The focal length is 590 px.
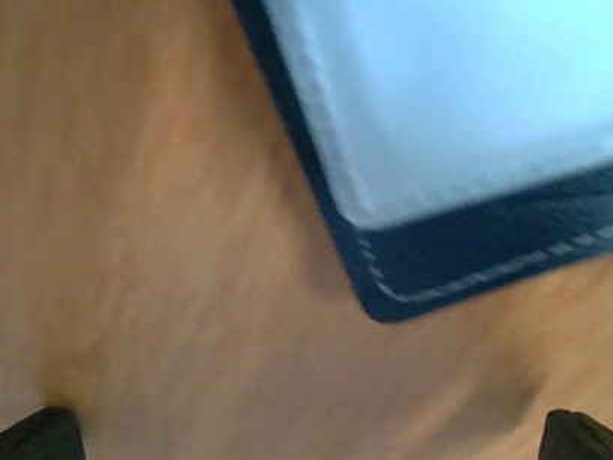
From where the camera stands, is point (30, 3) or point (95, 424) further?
point (95, 424)

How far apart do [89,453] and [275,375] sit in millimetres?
37

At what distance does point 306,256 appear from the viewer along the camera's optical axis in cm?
7.7

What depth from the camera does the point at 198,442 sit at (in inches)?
3.94

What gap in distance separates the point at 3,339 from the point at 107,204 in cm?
2.9

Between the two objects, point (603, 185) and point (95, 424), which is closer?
point (603, 185)

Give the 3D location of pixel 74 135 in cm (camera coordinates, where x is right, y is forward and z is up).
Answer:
(-2.6, 6.5, 1.0)

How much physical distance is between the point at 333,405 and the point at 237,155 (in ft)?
0.160

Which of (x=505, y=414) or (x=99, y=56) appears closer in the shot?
(x=99, y=56)

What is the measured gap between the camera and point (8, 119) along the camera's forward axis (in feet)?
0.207

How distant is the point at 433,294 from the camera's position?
72mm

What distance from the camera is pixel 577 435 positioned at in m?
0.081

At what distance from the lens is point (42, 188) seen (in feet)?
0.224

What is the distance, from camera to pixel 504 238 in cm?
6.9

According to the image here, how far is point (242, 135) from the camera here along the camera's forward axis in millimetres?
66

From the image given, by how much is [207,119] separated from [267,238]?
0.018 metres

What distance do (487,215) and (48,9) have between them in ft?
0.168

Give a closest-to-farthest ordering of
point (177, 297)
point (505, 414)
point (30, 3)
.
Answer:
point (30, 3)
point (177, 297)
point (505, 414)

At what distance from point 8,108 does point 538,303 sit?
7.4 centimetres

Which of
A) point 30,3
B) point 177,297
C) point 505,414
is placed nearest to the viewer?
point 30,3

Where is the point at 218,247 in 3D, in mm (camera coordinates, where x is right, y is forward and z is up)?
(-11, 75, -2)

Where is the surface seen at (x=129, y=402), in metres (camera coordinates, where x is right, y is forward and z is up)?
(-0.028, 0.092, -0.027)

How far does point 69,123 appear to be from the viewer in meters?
0.064
